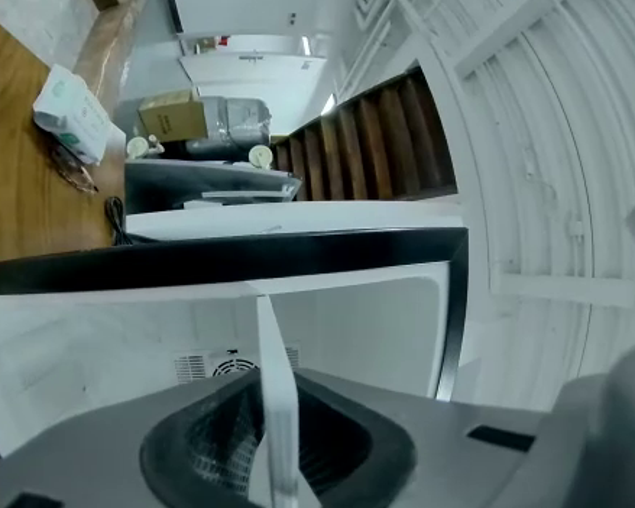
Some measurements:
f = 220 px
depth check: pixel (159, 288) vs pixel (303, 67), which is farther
Looks like pixel (303, 67).

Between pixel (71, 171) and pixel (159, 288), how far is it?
I get 0.438 m.

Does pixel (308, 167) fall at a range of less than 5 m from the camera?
Yes.

